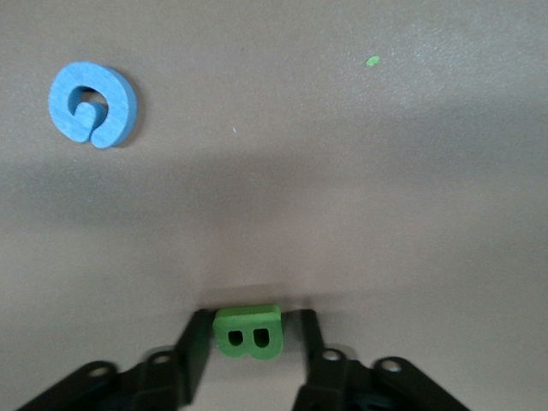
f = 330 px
estimated 3D distance, point <413, 217> to point <480, 187> = 3cm
depth reading for point <171, 375> = 11cm
estimated 3D distance, point <115, 262> to point <472, 384> = 18cm
point <104, 215> camera depth = 15cm
